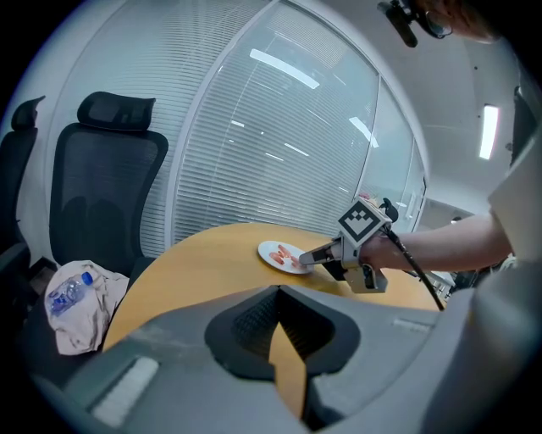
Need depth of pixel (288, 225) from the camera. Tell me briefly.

It's 28.9 inches away.

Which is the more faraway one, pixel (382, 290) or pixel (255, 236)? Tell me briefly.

Looks like pixel (255, 236).

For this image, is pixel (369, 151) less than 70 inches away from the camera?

Yes

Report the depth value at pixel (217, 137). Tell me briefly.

Roughly 18.8 inches.

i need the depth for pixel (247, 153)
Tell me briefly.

Roughly 21.3 inches from the viewpoint.

